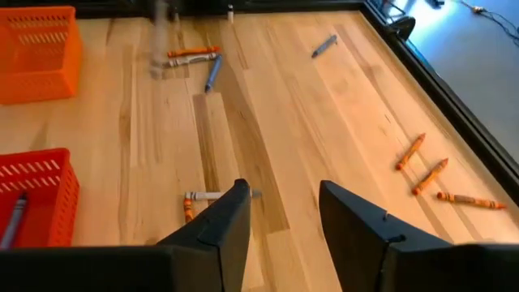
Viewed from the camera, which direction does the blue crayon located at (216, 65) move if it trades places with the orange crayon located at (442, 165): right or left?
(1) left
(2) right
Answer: (2)
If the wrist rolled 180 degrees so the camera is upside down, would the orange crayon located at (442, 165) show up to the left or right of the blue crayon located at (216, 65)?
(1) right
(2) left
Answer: (2)
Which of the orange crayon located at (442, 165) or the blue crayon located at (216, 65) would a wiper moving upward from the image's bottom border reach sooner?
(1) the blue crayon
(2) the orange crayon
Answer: (2)
